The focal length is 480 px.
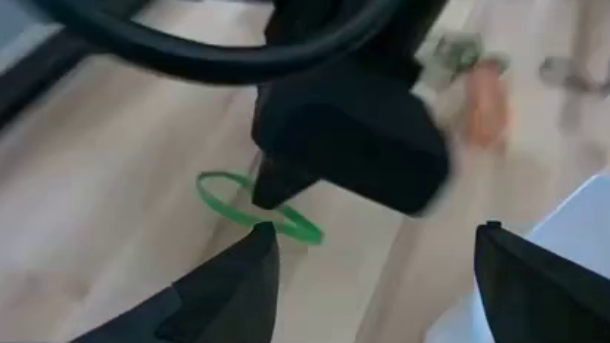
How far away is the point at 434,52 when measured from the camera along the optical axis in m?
0.389

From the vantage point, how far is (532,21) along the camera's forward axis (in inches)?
17.33

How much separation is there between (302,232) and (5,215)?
157 millimetres

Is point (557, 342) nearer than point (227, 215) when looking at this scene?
Yes

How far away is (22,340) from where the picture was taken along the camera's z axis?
22.9cm

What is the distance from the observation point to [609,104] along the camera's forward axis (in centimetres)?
39.8

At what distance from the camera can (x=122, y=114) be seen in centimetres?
30.2

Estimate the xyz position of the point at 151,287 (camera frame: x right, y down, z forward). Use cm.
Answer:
(-7.8, 5.9, 25.2)

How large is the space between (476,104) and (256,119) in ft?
0.905

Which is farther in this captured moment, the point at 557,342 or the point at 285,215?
the point at 285,215

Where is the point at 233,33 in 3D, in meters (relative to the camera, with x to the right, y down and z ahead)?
(-0.052, -0.102, 0.356)

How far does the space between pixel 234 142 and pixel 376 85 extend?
0.573ft

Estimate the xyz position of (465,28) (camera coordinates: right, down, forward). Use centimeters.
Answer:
(14.3, -12.7, 41.4)

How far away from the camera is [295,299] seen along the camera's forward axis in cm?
26.2

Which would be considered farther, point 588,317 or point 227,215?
point 227,215

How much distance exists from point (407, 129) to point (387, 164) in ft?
0.039

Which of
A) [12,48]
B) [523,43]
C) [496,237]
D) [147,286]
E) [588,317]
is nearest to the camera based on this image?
[588,317]

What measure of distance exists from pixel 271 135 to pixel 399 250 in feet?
0.591

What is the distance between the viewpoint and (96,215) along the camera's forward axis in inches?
10.49

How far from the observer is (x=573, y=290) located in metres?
0.070

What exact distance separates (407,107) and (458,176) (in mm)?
197

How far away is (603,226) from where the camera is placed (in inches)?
10.43

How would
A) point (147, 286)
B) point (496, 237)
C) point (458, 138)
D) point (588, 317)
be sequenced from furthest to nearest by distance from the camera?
point (458, 138) > point (147, 286) > point (496, 237) > point (588, 317)
